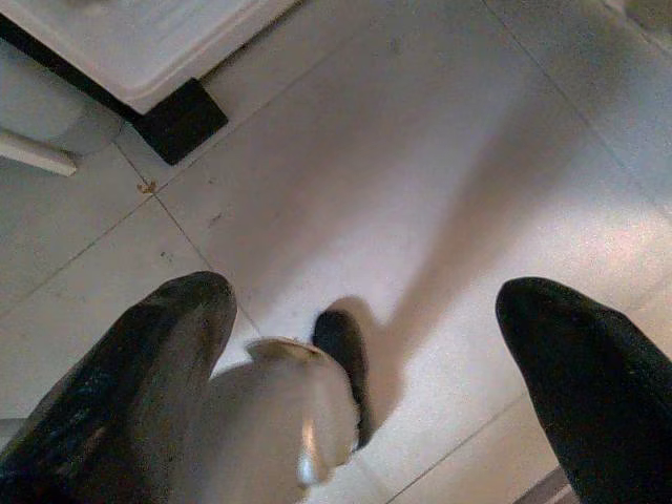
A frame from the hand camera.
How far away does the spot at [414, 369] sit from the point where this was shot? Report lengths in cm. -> Depth: 65.2 cm.
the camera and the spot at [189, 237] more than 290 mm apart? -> yep
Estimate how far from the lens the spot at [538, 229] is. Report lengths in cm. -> Around 66.1 cm.
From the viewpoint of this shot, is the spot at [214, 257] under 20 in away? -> nope
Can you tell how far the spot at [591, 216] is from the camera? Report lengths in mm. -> The depth is 660 mm.
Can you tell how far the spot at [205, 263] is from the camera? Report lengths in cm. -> Close to 66.4 cm.
